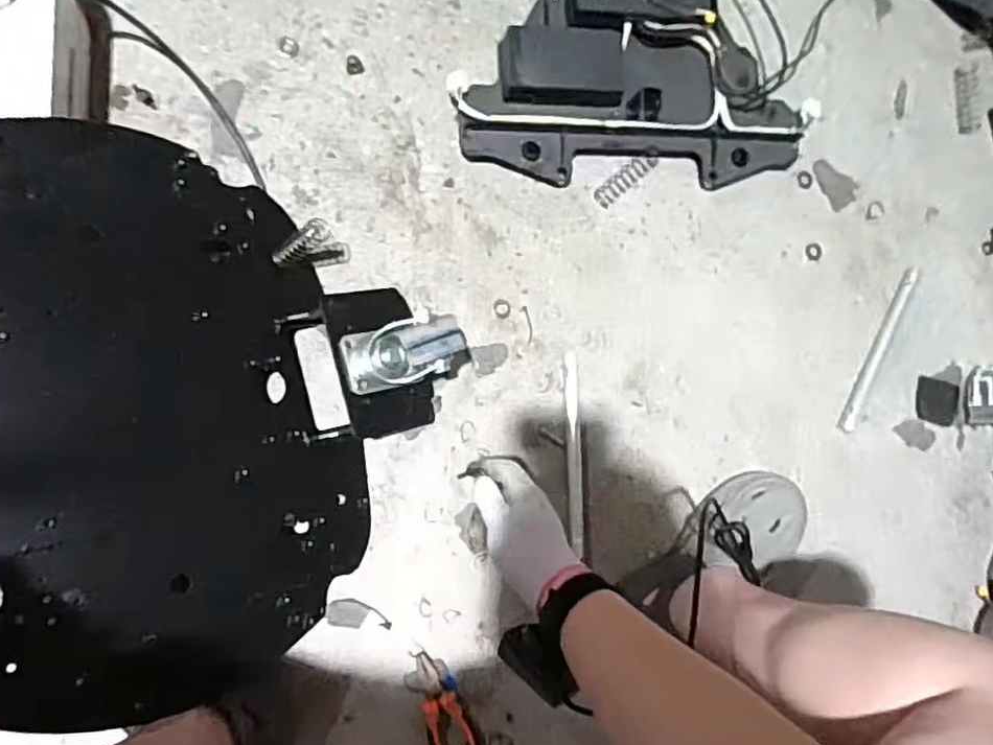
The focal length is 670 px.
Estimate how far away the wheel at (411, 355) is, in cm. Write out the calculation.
Opposite edges: (343, 368), (467, 341)
Real size: about 13.4 cm
Size in pixels = sqrt((467 - 343)^2 + (368 - 341)^2) = 127 px
Distance from the camera = focal length * real size / size in pixels = 670 * 13.4 / 127 = 70.7 cm
